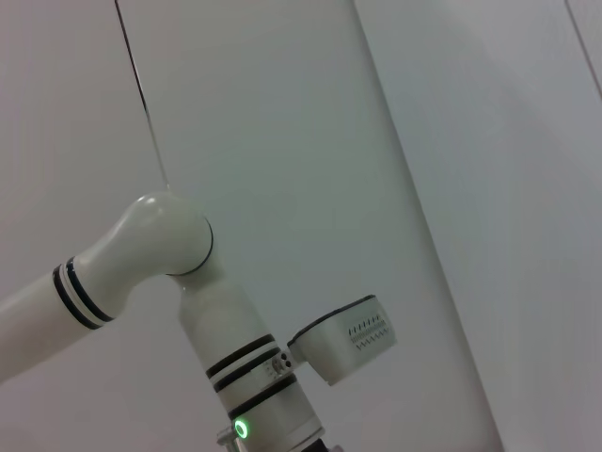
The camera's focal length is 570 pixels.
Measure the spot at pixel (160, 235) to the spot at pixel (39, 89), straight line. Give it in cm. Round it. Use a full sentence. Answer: The straight-line distance between the spot at pixel (160, 235) and the spot at pixel (39, 89) is 50cm.
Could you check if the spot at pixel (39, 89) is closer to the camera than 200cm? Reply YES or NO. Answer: YES.
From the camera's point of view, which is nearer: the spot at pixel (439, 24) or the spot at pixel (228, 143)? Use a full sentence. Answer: Measured from the camera, the closer of the spot at pixel (439, 24) and the spot at pixel (228, 143) is the spot at pixel (439, 24).
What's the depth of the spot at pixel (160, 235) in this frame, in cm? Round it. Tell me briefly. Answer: The depth of the spot at pixel (160, 235) is 41cm.
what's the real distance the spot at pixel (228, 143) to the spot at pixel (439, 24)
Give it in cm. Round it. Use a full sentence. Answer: The 3D distance between the spot at pixel (228, 143) and the spot at pixel (439, 24) comes to 34cm.
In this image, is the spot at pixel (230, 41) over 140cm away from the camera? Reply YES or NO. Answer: NO.
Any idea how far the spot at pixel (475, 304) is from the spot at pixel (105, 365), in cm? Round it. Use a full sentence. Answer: Measured point to point, the spot at pixel (475, 304) and the spot at pixel (105, 365) are 52cm apart.
